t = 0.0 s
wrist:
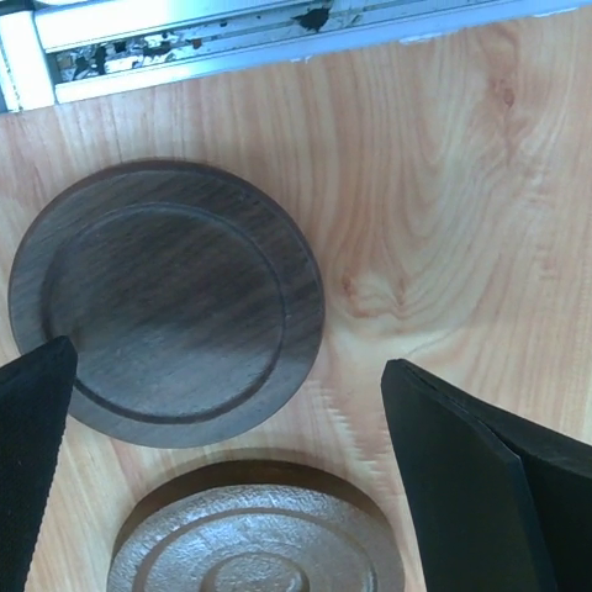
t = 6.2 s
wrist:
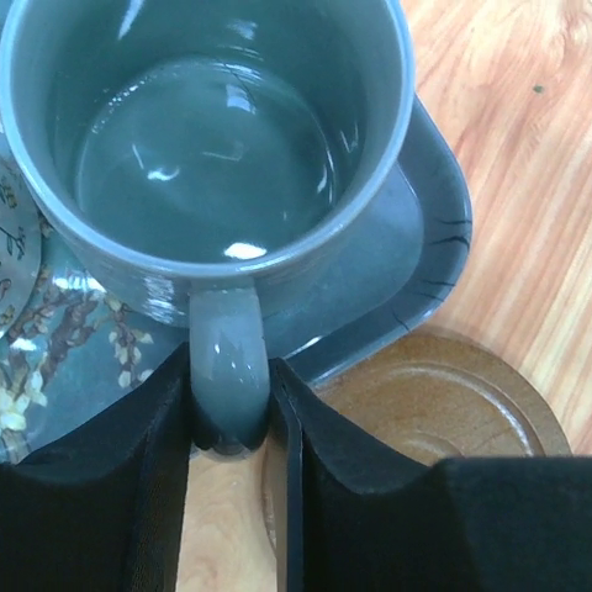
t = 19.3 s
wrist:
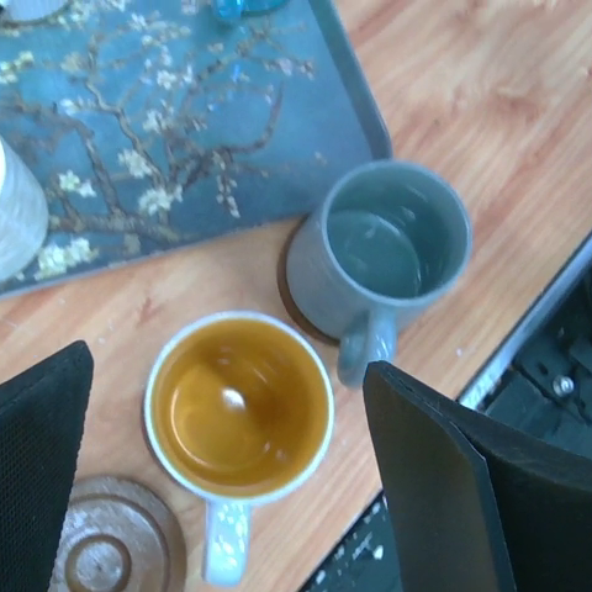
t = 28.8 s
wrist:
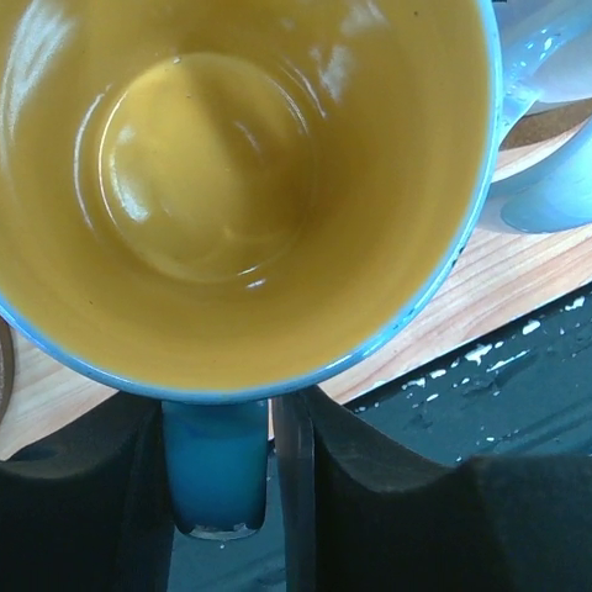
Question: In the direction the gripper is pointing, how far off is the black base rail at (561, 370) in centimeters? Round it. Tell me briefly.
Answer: Close to 4 centimeters.

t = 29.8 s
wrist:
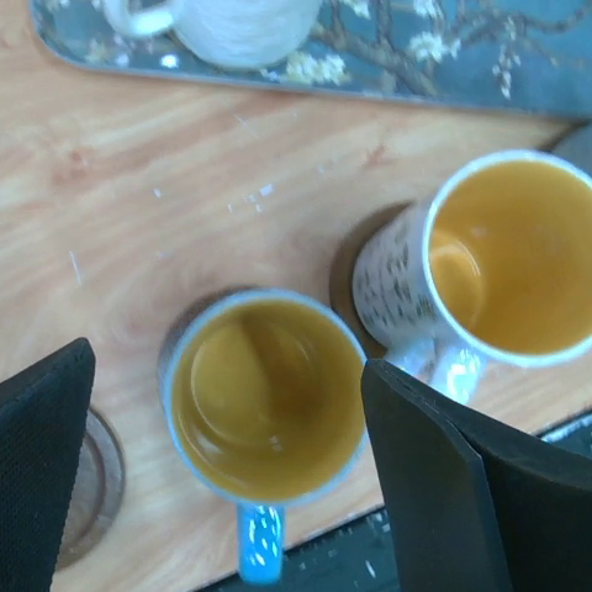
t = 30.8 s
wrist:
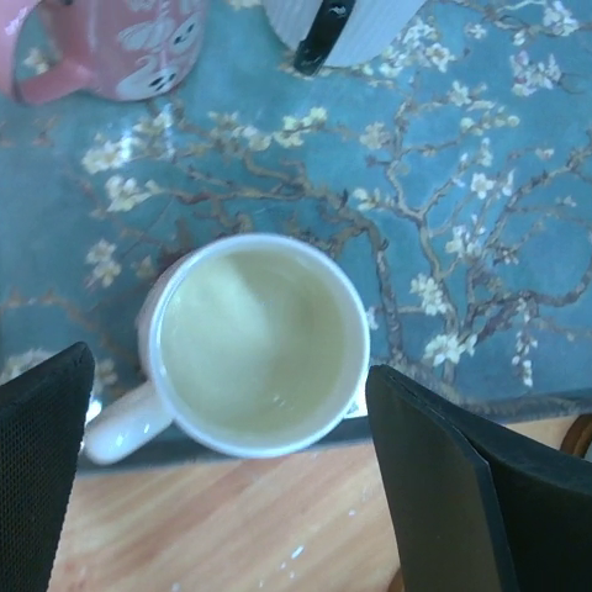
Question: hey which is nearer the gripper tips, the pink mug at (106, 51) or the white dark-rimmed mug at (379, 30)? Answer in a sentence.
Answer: Closest is the pink mug.

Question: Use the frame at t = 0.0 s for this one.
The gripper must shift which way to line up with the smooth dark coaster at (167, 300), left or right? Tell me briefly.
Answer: My answer: left.

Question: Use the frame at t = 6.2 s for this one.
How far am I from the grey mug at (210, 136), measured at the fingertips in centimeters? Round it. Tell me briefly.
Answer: Roughly 8 centimeters.

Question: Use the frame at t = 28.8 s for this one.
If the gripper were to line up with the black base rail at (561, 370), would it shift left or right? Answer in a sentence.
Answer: Pretty sure it's right.

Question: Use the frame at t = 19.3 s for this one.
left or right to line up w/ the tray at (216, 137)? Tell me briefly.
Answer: Left, judging by the image.

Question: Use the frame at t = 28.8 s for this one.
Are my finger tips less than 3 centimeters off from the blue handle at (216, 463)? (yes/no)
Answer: No

